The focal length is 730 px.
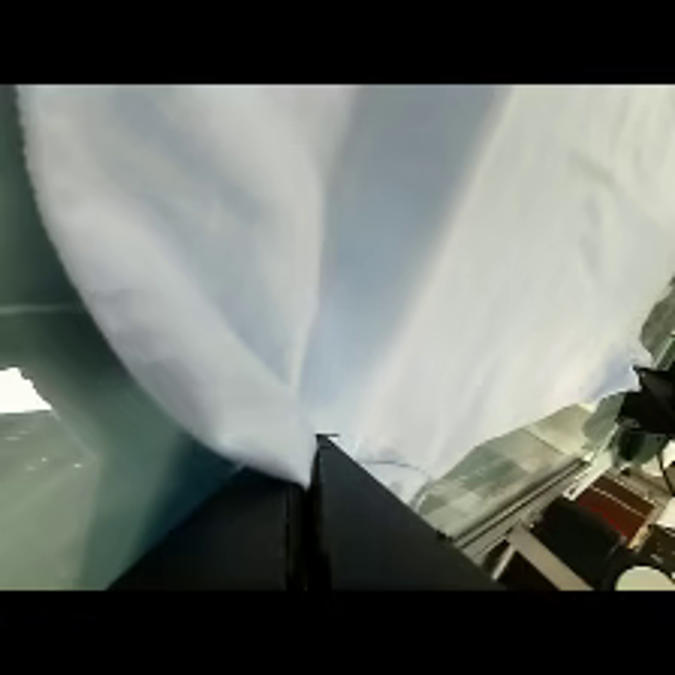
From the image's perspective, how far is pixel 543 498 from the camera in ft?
2.29

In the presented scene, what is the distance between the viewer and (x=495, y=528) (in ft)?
2.02

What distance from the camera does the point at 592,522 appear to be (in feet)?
2.36

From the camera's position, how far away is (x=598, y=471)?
3.071ft
